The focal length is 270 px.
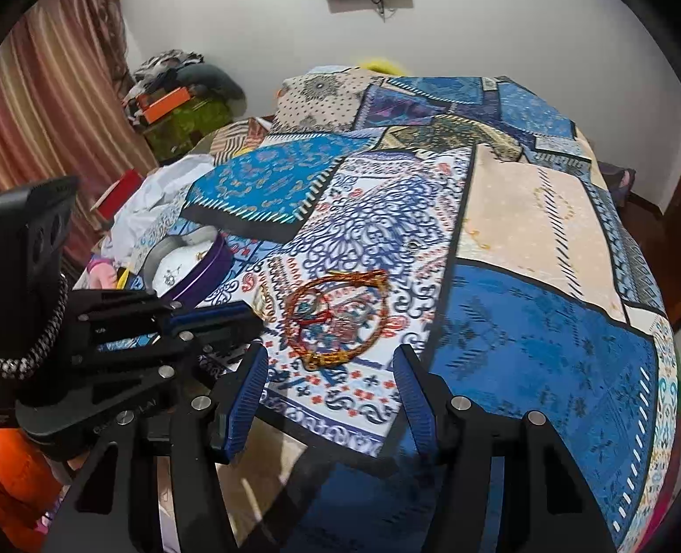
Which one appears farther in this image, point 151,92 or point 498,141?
point 151,92

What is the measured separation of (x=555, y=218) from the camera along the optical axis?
8.19 inches

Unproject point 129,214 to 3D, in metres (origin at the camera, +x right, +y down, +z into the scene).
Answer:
(-0.680, -0.208, 0.671)

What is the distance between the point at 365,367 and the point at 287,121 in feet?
2.06

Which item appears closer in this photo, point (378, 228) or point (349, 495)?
point (349, 495)

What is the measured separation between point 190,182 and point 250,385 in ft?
2.90

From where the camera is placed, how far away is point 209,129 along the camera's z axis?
136.9cm

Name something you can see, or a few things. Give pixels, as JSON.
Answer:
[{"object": "box", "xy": [191, 265]}, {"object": "striped curtain", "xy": [51, 107]}]

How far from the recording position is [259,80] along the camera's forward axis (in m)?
1.30

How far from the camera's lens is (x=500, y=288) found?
14.3 cm

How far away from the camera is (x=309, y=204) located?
0.965 ft

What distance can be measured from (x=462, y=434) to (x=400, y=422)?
0.04 m

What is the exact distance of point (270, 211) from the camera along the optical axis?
0.984 ft

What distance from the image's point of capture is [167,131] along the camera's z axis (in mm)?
1216

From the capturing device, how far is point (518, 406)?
9.2 cm

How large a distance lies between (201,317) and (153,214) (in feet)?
2.35

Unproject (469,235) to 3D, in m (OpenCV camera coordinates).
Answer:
(0.099, -0.032, 0.191)

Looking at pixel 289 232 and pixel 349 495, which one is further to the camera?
pixel 289 232
